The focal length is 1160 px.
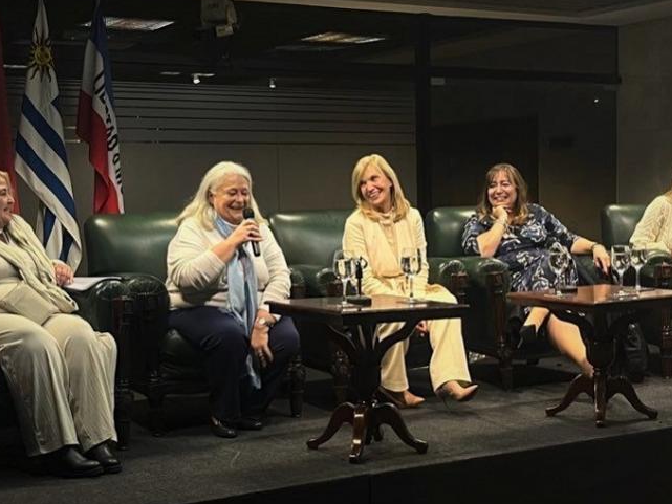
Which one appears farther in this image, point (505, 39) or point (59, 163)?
point (505, 39)

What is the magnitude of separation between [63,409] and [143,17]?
10.2ft

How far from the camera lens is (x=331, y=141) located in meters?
7.14

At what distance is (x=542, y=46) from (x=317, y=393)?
350cm

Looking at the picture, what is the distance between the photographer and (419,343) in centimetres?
516

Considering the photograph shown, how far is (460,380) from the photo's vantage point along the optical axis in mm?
4945

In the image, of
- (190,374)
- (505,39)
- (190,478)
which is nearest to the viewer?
(190,478)

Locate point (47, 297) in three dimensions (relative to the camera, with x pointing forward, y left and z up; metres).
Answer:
(4.29, 1.06, -0.17)

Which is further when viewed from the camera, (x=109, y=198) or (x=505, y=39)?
(x=505, y=39)

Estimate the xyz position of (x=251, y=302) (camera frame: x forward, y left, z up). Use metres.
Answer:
(4.77, 0.35, -0.21)

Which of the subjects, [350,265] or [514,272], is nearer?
[350,265]

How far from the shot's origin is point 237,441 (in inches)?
177

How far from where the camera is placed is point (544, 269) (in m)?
5.65

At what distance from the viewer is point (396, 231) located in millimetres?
5272

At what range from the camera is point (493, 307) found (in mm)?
5388

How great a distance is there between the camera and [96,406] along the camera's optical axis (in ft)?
13.2

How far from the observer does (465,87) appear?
7.64 metres

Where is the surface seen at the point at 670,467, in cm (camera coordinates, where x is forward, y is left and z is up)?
(452, -131, -85)

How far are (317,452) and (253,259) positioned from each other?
3.13 ft

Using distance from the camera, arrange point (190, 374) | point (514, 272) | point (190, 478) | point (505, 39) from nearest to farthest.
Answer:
1. point (190, 478)
2. point (190, 374)
3. point (514, 272)
4. point (505, 39)

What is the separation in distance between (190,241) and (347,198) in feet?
8.01

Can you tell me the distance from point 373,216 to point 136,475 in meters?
1.78

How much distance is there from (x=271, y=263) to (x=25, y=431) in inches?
54.5
